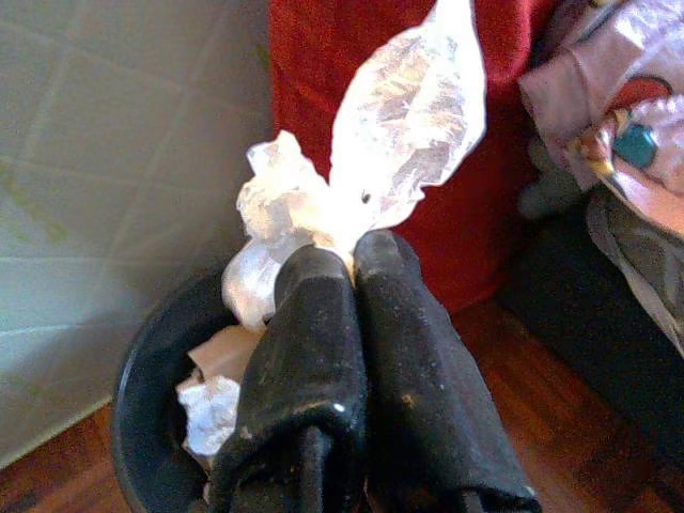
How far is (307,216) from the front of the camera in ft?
0.33

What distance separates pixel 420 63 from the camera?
0.359 feet

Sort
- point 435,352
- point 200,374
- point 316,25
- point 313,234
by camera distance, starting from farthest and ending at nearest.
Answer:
point 200,374 → point 316,25 → point 313,234 → point 435,352

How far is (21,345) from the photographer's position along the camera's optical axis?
0.47m

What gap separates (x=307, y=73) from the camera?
361mm

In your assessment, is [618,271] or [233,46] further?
[618,271]

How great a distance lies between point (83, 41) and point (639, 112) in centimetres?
47.8

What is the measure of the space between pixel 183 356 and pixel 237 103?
0.902 ft

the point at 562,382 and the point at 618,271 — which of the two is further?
the point at 562,382

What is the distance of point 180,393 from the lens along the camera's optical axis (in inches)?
17.70

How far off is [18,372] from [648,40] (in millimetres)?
739

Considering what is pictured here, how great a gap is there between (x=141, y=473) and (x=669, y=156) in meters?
0.56

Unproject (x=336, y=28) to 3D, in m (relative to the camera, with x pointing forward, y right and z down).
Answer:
(0.319, -0.002, -0.167)

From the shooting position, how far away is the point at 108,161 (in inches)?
15.27

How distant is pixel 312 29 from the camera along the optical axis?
331 millimetres

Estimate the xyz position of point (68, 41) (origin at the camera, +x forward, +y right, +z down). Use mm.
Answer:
(303, -188, -150)

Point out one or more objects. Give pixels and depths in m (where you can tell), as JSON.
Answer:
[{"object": "crumpled clear plastic wrapper", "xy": [363, 172]}, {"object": "bin", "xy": [144, 375], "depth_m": 0.419}]

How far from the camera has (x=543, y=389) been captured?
0.72 meters
